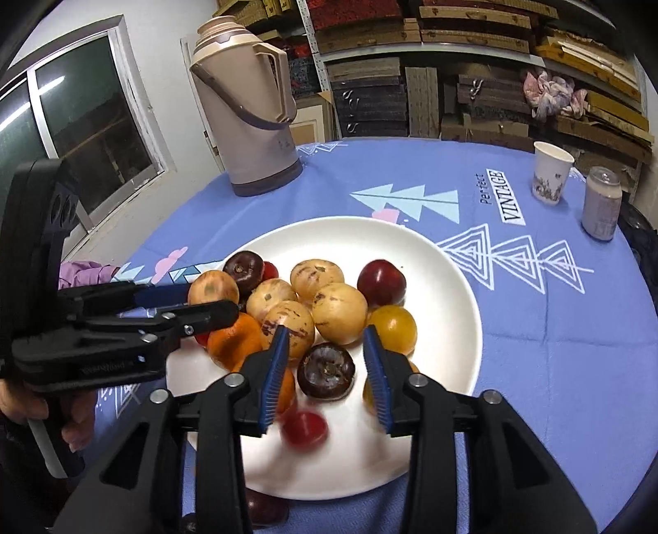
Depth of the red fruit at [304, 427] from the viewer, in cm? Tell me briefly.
Around 12.4cm.

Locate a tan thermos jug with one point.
[255, 107]

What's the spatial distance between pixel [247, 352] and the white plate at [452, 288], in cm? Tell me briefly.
It's about 16.3cm.

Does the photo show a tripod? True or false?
false

